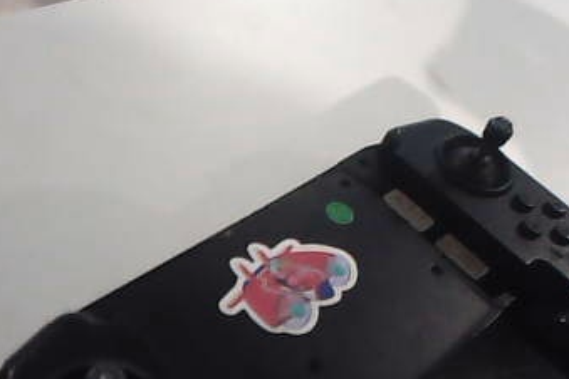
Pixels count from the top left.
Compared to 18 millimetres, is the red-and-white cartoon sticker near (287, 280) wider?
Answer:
Yes.
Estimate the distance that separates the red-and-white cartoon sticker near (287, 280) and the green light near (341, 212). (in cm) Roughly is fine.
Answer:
Estimated: 4 centimetres.
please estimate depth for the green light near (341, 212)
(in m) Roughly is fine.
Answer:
Close to 0.27 metres.
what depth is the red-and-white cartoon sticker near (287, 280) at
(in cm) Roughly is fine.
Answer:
About 24 centimetres from the camera.
